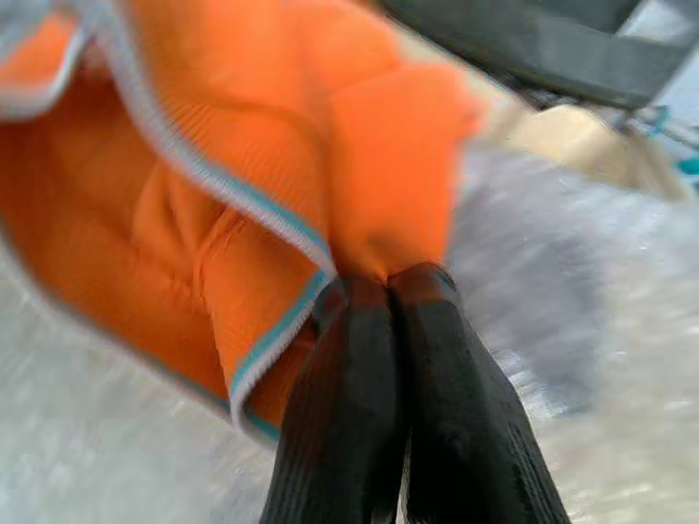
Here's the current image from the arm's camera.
Which one is less deep in the scene, the surface at column 382, row 331 or the surface at column 457, row 48?
Options: the surface at column 382, row 331 | the surface at column 457, row 48
the surface at column 382, row 331

Is the surface at column 243, row 193 less than 13 cm away from where the picture was taken?
Options: Yes | No
Yes

Tell me the distance between the camera and the surface at column 372, row 263.
Options: 8.9 cm | 4.7 cm
8.9 cm

How far from the camera would you say the surface at column 582, row 302 is?
Options: 10.2 cm | 6.6 cm
10.2 cm

The surface at column 582, row 302 from the surface at column 457, row 48, distance?
Options: 9.2 cm | 33.2 cm | 4.9 cm | 17.5 cm
33.2 cm

How far away does the surface at column 271, row 166 sit from the point where this was shot?
Options: 16.6 cm | 8.5 cm | 32.5 cm
8.5 cm

How far from the camera would you say the surface at column 628, row 324 is?
Options: 10.1 cm | 7.0 cm
10.1 cm

Quick check: how far is the surface at column 372, row 263 from the surface at column 382, row 331?
Options: 1.1 cm | 0.5 cm | 2.3 cm
2.3 cm

